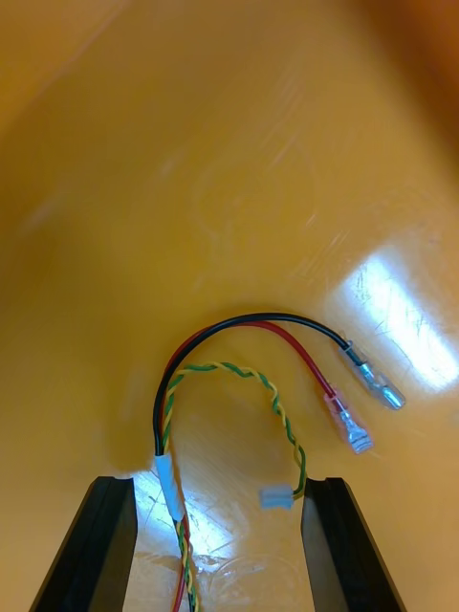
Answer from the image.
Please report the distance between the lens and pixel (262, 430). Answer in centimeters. About 11.0 centimeters from the camera.
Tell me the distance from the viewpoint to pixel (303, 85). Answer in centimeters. Depth: 8.4 centimeters.
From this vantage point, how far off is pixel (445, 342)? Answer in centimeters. Estimated at 10.5 centimeters.
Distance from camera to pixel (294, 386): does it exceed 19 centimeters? no
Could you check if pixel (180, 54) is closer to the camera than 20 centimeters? yes
